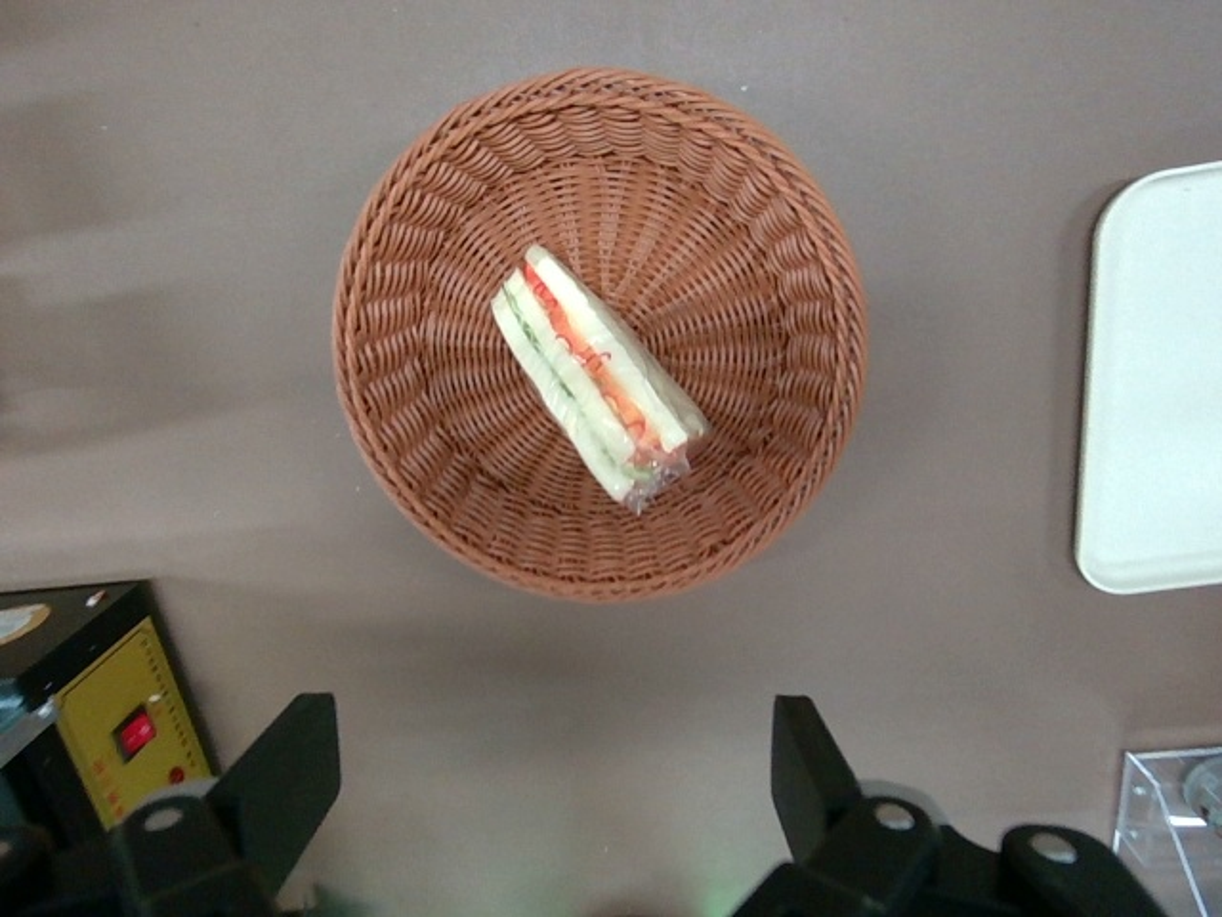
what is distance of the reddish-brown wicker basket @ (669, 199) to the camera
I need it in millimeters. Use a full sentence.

Measured from the camera, the reddish-brown wicker basket @ (669, 199) is 412 mm away.

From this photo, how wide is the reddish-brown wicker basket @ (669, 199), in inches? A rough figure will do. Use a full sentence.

The real-world width of the reddish-brown wicker basket @ (669, 199) is close to 11 in.

